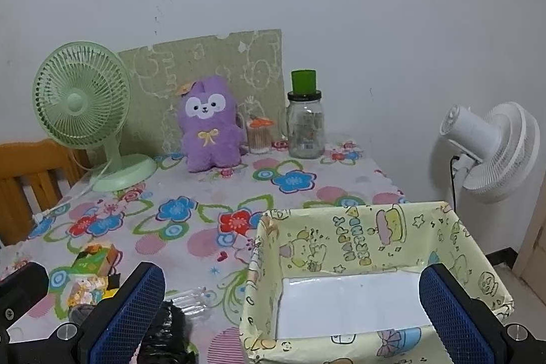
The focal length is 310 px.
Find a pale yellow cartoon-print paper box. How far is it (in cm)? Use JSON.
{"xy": [328, 242], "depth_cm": 30.6}
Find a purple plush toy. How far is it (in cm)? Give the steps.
Position in the image: (206, 116)
Endpoints: (180, 127), (236, 119)
Apparent size = sqrt((236 - 180)^2 + (127 - 119)^2) = 57 px
Real size: about 12.4 cm
Distance from the camera = focal length * real size / apparent size = 310 * 12.4 / 57 = 67.4 cm
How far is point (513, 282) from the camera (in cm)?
109.9
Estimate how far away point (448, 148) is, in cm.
86.7
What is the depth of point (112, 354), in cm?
6.4
